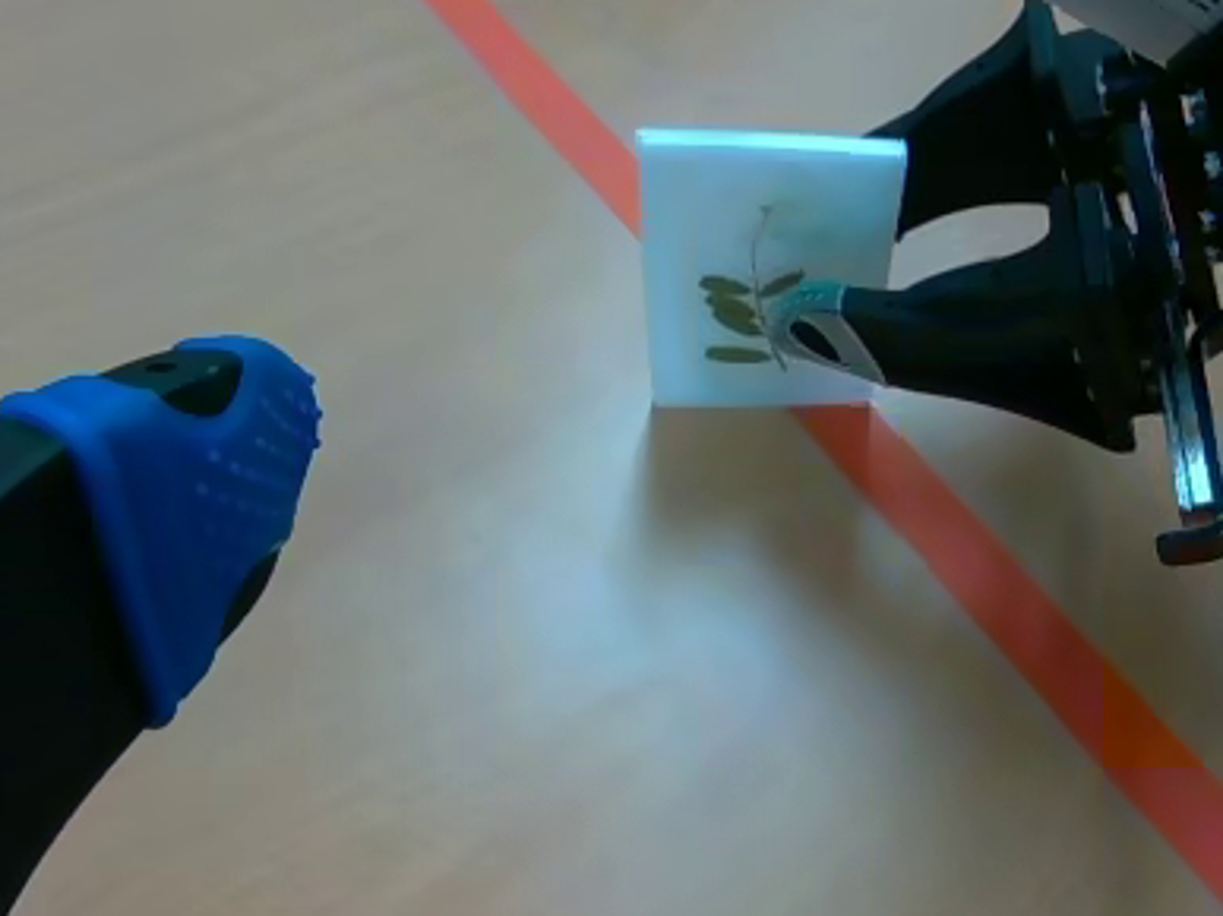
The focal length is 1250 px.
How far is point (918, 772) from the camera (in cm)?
27.9
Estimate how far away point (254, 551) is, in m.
0.102
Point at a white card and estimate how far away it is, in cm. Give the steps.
Pixel: (750, 216)
Edges: (646, 268), (886, 268)
Size in the image = 886 - 646 = 240 px
Physical size ≈ 5.6 cm
Depth = focal length * physical size / size in the image = 1250 * 5.6 / 240 = 29.2 cm
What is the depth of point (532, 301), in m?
0.353
